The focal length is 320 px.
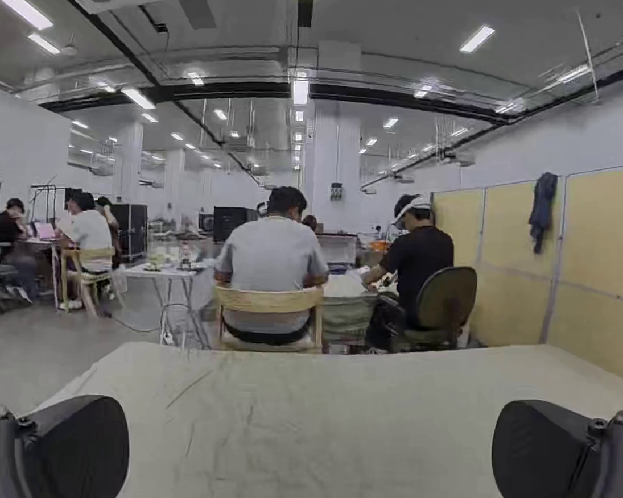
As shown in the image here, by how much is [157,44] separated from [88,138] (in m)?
2.880

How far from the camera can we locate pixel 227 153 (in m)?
7.808

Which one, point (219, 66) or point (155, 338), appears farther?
point (219, 66)

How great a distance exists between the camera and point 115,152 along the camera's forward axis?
6715mm

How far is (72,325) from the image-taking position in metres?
2.463

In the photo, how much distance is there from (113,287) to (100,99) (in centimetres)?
523.1

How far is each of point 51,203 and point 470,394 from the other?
19.369 feet

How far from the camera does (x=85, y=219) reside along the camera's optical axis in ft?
9.115

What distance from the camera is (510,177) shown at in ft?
23.915

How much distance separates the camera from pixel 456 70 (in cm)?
695.7

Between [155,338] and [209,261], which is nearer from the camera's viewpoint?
[209,261]

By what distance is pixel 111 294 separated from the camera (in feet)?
11.240

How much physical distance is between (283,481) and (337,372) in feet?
1.895

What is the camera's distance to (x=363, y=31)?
5.991 metres

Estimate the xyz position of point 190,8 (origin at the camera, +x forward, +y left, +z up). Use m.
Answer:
(4.978, 2.435, 4.791)

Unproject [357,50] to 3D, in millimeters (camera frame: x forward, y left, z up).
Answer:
(6538, -1053, 4594)

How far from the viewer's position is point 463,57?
20.676 feet

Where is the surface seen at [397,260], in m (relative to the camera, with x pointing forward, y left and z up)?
(1.926, -0.527, -0.069)

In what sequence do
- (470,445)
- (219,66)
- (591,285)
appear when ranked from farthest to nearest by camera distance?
(219,66) > (591,285) > (470,445)

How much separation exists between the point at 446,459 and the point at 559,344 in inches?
58.68

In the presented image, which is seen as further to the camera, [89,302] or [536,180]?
[89,302]

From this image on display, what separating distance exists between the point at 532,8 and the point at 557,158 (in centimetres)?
330.6

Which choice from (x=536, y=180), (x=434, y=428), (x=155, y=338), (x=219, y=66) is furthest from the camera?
(x=219, y=66)
